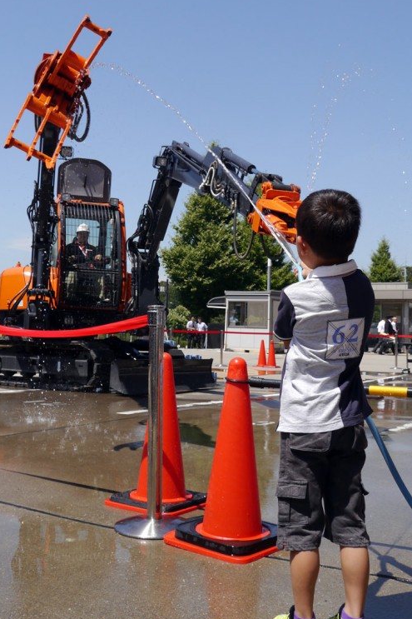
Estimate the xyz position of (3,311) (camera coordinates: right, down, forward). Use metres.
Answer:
(-3.75, 0.04, 13.24)

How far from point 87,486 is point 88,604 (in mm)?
2215

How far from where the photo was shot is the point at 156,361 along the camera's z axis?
4371 mm

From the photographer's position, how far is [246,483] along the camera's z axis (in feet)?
13.3

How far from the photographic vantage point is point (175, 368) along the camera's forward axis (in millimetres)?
12569

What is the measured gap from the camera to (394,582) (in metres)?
3.64

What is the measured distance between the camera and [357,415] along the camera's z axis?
9.51ft

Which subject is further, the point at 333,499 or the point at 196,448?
the point at 196,448

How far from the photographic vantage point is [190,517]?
4635 mm

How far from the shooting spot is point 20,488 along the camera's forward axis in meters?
5.25

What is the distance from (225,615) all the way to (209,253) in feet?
144

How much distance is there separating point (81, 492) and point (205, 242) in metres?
42.2

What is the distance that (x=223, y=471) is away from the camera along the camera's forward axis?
161 inches

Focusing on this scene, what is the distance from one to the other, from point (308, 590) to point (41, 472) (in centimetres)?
344

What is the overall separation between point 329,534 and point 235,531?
1.18m

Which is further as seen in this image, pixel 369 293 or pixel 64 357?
pixel 64 357

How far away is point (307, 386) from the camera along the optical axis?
2905mm

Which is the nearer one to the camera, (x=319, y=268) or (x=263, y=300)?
(x=319, y=268)

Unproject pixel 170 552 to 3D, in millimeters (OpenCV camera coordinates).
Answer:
(-196, 1323, 3992)

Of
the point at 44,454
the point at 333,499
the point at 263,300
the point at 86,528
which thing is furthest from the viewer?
the point at 263,300

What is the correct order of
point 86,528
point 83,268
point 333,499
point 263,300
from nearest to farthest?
1. point 333,499
2. point 86,528
3. point 83,268
4. point 263,300

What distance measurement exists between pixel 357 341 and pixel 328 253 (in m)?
0.38

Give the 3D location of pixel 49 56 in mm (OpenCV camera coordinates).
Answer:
(-2415, -3905, 10820)
